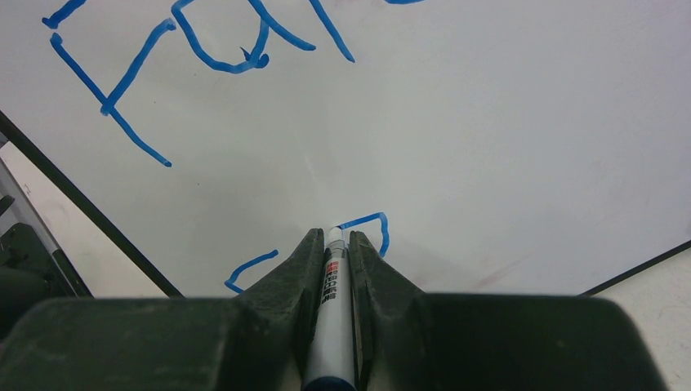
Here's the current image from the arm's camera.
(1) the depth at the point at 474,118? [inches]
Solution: 7.1 in
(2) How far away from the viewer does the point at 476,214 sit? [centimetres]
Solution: 20.5 cm
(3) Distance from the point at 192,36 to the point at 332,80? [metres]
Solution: 0.059 m
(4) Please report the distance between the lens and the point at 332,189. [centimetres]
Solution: 17.9 cm
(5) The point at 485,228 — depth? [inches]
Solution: 8.3 in
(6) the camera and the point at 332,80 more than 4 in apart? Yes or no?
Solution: yes
